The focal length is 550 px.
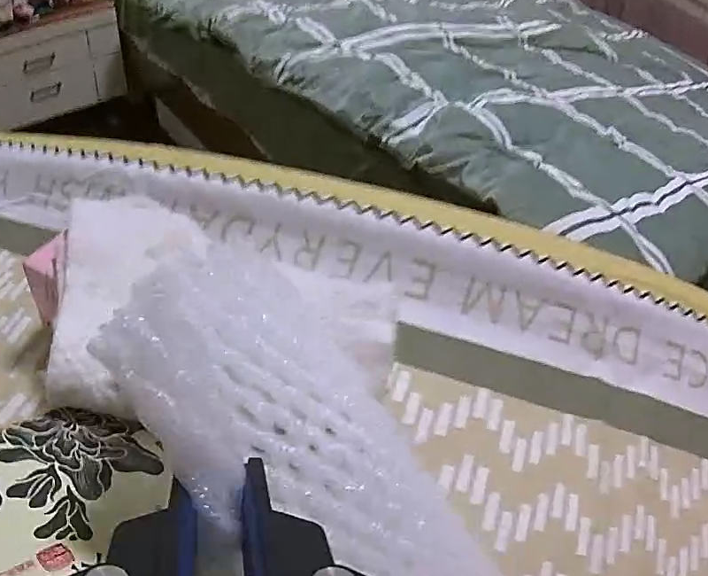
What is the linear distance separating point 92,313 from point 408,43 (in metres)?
1.05

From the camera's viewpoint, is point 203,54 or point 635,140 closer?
point 635,140

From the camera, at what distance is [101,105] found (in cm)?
174.6

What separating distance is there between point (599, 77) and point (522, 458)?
1.23 m

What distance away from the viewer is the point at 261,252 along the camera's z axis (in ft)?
0.86

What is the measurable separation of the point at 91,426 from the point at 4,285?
142mm

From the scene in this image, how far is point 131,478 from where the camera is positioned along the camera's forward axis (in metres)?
0.13

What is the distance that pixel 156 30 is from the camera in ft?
4.50

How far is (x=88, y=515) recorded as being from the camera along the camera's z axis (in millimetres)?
116

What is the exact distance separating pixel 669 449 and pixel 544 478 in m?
0.08

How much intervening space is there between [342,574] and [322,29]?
115.8cm

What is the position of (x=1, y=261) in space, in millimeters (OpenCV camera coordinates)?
(-185, -18, 246)

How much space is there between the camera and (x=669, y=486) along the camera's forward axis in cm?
20.4

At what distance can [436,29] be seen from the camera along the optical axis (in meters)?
1.17

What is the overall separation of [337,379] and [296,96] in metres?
0.87

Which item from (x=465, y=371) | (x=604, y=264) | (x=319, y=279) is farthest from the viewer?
(x=604, y=264)

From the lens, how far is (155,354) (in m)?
0.13

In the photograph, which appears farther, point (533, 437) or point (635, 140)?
point (635, 140)

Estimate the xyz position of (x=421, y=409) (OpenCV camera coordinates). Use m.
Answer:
(0.029, 0.048, 0.217)

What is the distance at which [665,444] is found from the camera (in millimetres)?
221

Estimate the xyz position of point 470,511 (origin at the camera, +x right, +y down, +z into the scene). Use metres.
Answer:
(0.047, 0.080, 0.187)

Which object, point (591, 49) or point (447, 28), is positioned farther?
point (591, 49)

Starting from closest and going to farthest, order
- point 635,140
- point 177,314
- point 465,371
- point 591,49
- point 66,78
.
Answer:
point 177,314 < point 465,371 < point 635,140 < point 591,49 < point 66,78
